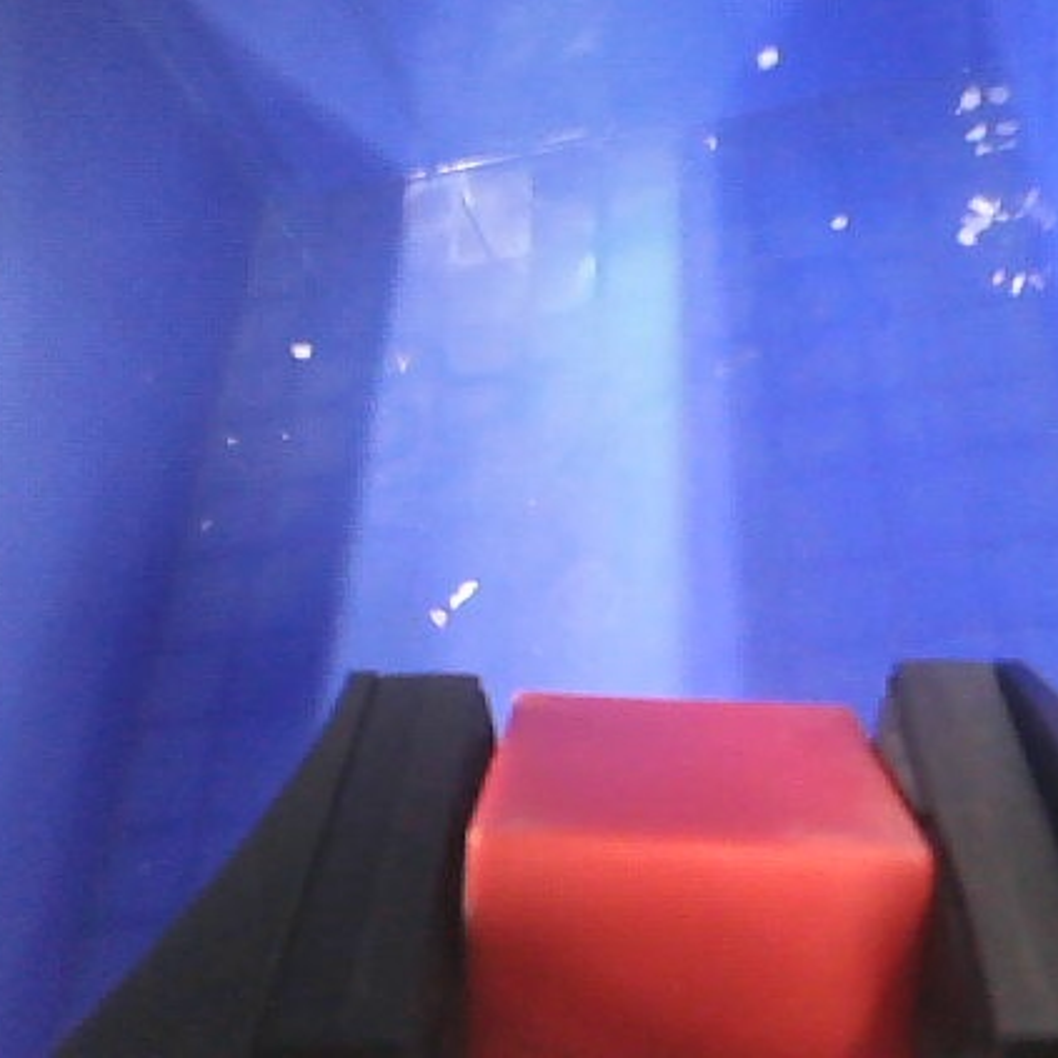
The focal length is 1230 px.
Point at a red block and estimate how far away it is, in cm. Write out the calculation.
Position in the image: (701, 876)
Endpoints: (466, 876), (931, 876)
Span in pixels = 931 − 466 = 465 px
Real span ≈ 3.1 cm
Depth = focal length × real span / span in pixels = 1230 × 3.1 / 465 = 8.2 cm
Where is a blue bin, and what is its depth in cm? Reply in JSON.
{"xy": [769, 281], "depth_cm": 46.4}
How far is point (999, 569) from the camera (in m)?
0.374
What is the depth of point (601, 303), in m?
0.475
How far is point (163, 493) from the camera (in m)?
0.442
